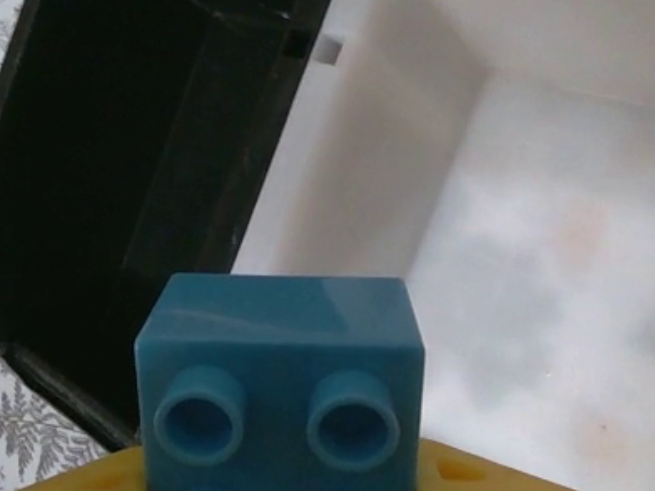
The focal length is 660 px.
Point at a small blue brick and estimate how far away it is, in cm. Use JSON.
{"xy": [281, 384], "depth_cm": 7.2}
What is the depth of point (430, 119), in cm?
18.4
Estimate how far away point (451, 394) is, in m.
0.197
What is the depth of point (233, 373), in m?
0.072
